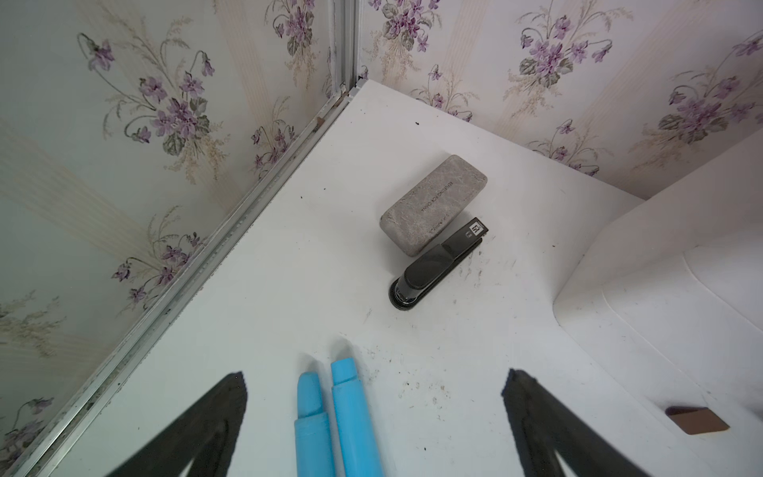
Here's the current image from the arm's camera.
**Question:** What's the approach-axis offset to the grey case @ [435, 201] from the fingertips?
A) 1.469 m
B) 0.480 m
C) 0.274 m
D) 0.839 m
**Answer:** C

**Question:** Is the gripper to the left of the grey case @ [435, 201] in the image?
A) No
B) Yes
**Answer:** B

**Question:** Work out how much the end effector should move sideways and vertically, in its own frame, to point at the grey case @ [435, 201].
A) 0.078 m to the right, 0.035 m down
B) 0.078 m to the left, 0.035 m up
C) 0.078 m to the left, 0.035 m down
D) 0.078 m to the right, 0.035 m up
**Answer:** A

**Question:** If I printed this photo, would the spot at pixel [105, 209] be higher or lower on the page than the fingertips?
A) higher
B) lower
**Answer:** A

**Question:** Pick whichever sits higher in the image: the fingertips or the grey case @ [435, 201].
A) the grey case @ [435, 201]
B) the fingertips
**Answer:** A

